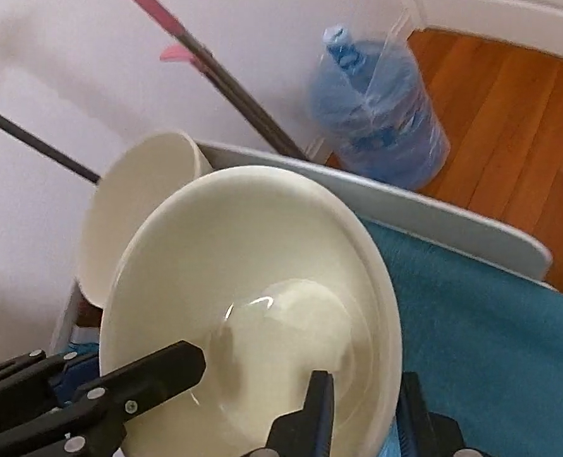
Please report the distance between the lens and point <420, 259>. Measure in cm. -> About 16.8 cm.
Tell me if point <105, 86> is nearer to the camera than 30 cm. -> No.
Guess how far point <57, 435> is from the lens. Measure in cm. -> About 9.4 cm.
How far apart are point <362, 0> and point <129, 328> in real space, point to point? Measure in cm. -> About 118.6 cm.
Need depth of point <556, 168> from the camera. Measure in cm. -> About 82.6 cm.
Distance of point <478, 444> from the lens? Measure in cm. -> About 12.6 cm.
